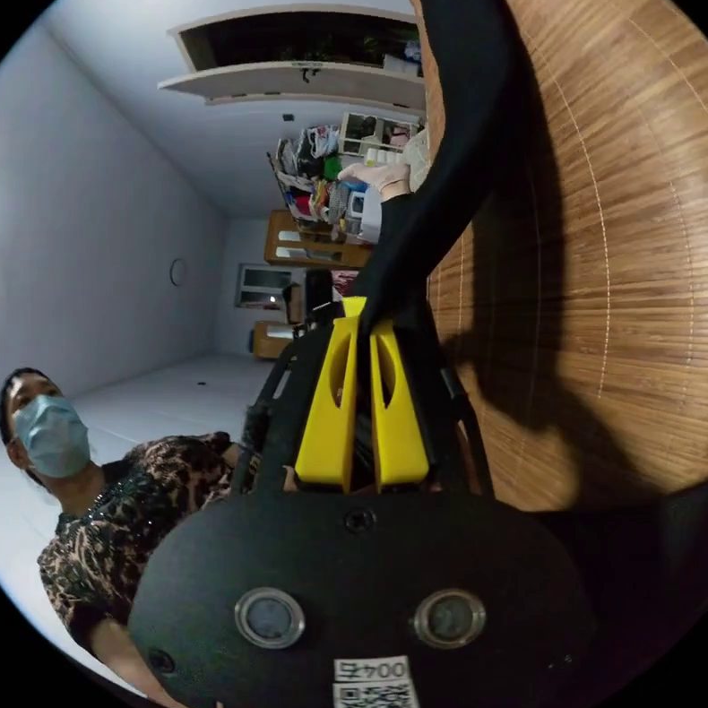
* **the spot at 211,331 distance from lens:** 204.9 in
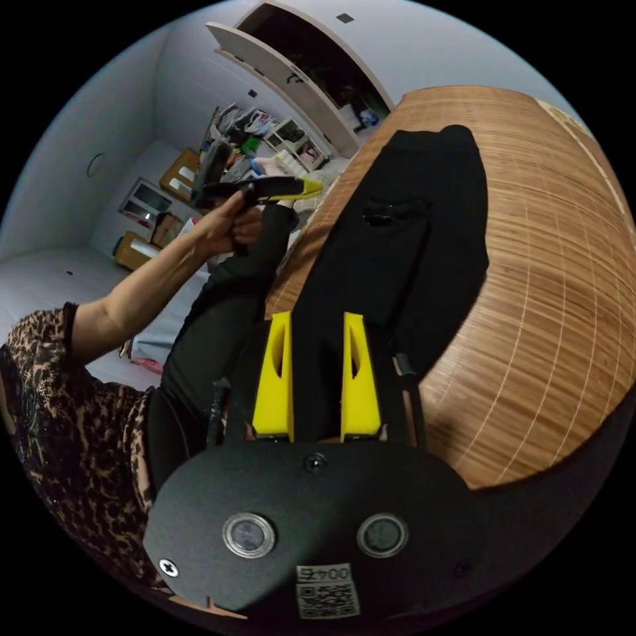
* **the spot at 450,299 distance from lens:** 7.4 in
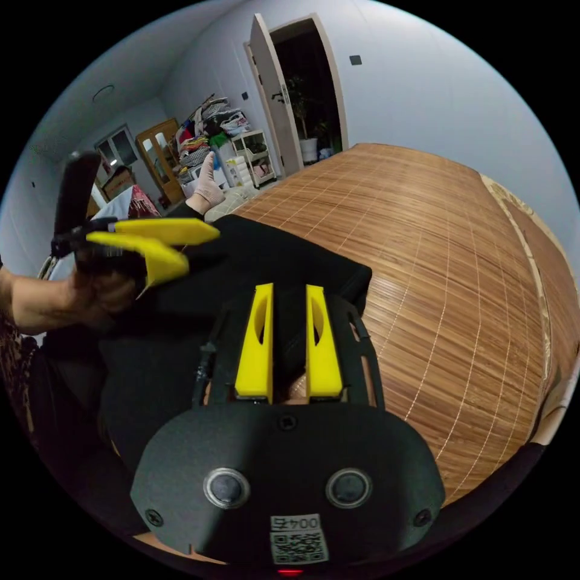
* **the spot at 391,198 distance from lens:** 13.7 in
